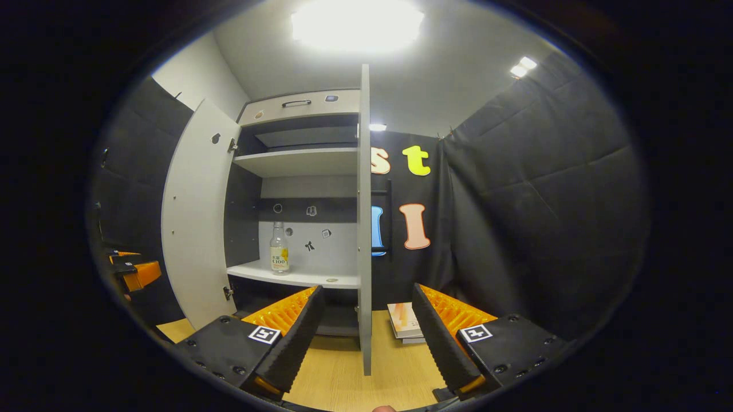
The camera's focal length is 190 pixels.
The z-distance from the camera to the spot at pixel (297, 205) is 741 millimetres.
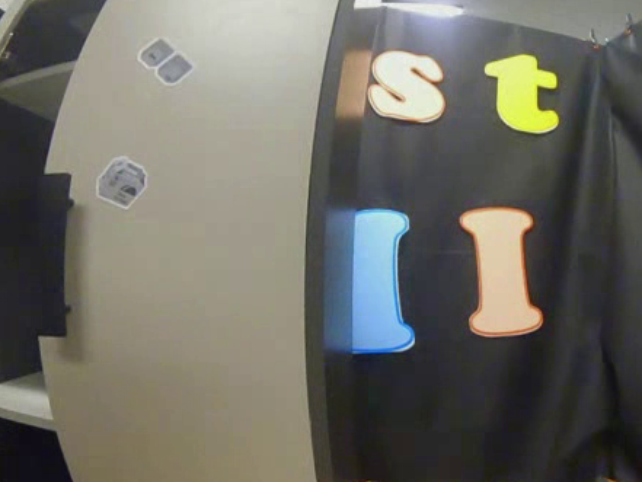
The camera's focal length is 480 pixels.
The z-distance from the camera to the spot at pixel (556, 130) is 978 millimetres.
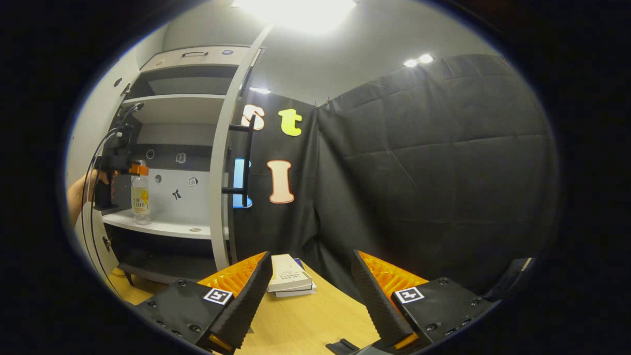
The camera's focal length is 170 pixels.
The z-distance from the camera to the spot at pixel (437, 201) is 573 millimetres.
